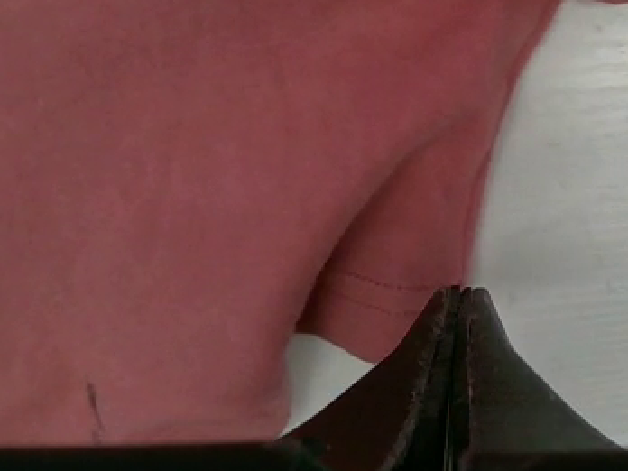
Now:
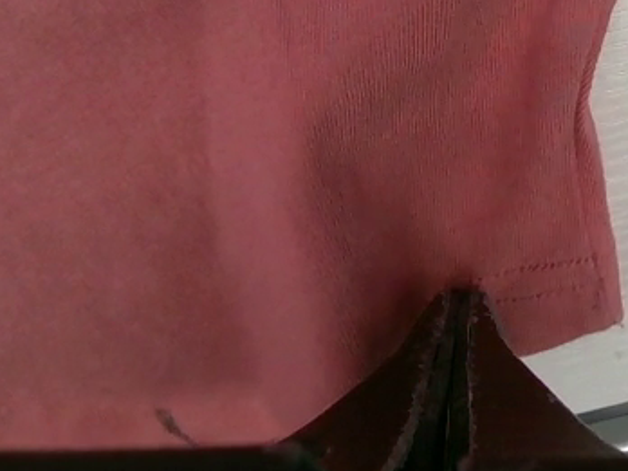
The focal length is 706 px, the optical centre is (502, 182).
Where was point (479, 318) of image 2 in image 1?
on the gripper
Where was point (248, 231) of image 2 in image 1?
hidden
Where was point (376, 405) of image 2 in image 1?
on the gripper
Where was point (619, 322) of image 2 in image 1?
out of view
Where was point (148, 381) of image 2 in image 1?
out of view
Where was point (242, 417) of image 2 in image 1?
out of view
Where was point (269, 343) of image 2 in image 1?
out of view
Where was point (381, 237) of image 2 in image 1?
hidden
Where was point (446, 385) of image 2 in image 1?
on the gripper
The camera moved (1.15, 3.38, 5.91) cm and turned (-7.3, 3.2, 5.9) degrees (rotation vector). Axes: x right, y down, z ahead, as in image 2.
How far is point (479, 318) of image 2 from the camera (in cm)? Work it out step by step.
In image 1: it moves with the camera, so can't triangulate
Depth by eye: about 12.2 cm
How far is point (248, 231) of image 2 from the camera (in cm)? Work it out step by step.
In image 1: hidden, so can't triangulate
Depth by eye: about 13.7 cm
